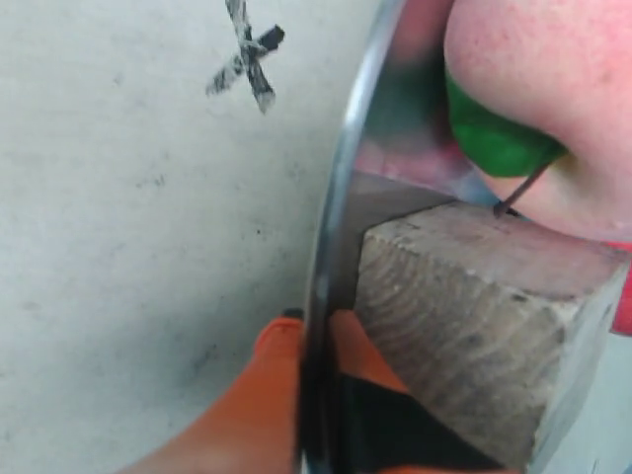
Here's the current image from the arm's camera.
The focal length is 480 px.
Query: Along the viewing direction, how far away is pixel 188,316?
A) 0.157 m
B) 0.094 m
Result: A)
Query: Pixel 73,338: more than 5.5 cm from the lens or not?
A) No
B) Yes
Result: B)
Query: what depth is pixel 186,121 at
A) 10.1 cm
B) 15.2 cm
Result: B)
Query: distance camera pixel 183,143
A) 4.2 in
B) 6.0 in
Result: B)
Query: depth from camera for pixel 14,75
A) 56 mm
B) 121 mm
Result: B)
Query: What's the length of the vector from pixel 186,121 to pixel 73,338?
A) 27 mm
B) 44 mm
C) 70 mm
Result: C)
